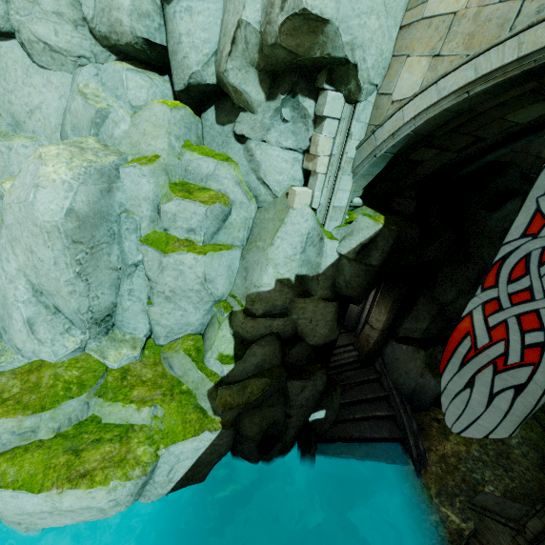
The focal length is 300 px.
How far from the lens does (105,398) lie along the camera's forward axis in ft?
25.4

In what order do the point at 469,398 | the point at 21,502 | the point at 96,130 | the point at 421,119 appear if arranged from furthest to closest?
the point at 96,130 → the point at 21,502 → the point at 421,119 → the point at 469,398

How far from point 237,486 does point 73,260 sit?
26.9 ft

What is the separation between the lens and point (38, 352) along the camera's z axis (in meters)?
7.55

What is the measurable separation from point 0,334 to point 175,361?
449cm

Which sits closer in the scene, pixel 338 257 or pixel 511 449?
pixel 338 257

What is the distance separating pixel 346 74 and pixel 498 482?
41.9 feet

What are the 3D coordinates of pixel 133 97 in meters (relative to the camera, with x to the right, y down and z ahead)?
(-3.73, -4.71, 8.04)

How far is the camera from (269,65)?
6410 mm

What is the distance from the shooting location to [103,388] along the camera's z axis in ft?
25.8

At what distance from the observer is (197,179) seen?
829cm

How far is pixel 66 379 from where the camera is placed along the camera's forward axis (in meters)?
7.49

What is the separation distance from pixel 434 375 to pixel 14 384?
12.7 metres

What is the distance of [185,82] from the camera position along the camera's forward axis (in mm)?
7629

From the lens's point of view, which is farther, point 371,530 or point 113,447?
point 371,530

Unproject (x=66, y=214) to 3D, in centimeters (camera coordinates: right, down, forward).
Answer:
(-439, -124, 646)

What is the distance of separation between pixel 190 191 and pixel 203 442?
650 cm

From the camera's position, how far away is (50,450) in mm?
6877

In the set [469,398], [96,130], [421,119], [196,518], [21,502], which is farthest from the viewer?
[196,518]

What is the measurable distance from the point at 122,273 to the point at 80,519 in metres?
5.62

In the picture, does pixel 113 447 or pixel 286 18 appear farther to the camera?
pixel 113 447

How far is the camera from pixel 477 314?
4909 mm

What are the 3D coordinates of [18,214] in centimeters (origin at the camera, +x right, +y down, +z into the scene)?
(-543, -124, 649)
